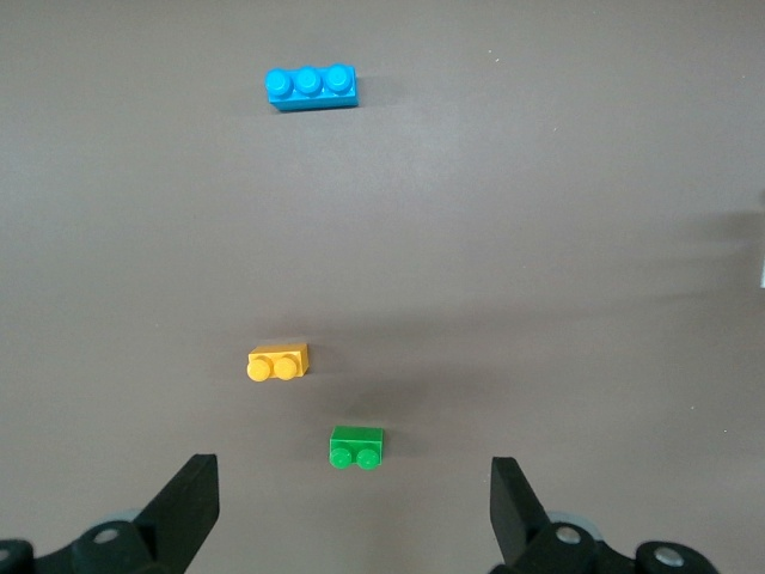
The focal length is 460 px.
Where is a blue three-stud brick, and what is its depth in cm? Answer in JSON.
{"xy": [310, 86], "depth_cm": 48.3}
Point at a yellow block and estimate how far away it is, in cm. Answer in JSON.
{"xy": [277, 361], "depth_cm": 52.7}
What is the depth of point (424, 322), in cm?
56.8
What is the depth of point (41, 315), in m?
0.580
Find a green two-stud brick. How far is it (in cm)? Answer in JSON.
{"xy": [356, 447], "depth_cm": 55.1}
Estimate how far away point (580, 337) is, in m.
0.565
